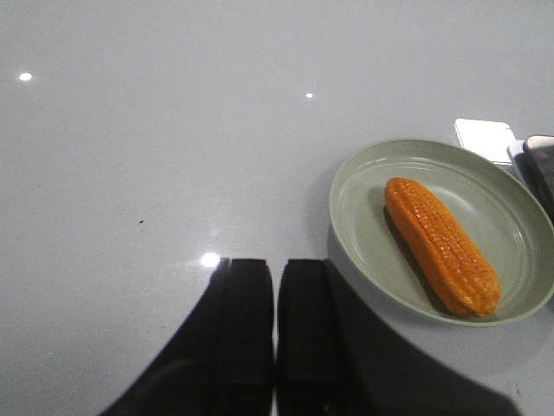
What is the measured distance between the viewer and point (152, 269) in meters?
0.346

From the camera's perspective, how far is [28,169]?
1.320ft

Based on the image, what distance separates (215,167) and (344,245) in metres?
0.157

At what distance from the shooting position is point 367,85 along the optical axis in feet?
1.774

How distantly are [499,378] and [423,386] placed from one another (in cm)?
30.6

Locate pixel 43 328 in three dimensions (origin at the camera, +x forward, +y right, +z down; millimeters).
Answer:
(308, -168, 100)

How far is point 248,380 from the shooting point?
0.235ft

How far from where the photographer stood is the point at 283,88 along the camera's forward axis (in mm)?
521

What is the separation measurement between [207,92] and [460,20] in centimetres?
44.0

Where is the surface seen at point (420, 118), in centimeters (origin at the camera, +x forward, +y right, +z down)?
(50.6, 16.9, -8.3)

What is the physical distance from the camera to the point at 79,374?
290 mm

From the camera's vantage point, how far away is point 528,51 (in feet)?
2.079

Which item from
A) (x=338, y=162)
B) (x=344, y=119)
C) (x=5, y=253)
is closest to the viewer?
(x=5, y=253)

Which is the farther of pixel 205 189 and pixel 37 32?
pixel 37 32

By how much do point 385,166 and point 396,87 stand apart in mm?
165

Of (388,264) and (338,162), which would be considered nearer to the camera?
(388,264)

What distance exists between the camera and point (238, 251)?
1.190ft

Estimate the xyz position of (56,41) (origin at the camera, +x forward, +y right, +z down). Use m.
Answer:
(0.543, -0.280, -0.187)

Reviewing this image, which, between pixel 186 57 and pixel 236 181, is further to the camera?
pixel 186 57

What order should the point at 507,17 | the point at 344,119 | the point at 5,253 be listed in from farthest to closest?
the point at 507,17
the point at 344,119
the point at 5,253

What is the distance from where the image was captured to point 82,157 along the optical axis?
41.8 cm

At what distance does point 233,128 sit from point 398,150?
0.177m

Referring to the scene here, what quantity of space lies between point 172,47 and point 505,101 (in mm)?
433
